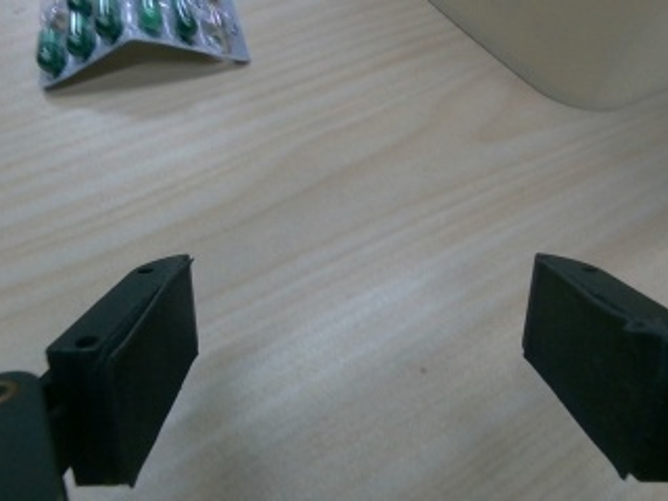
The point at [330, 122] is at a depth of 6.6 inches.
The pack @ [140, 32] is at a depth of 6.3 inches.
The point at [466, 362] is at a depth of 4.8 inches.
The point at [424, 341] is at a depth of 4.9 inches.
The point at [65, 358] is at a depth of 2.4 inches.
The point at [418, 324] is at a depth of 5.0 inches.
